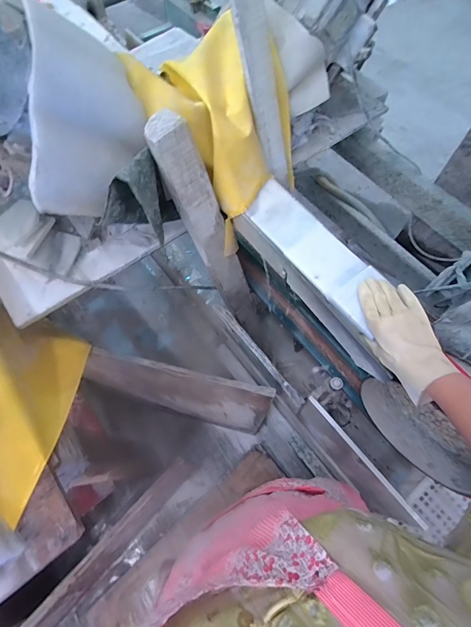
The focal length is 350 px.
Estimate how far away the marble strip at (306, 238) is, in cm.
66.0
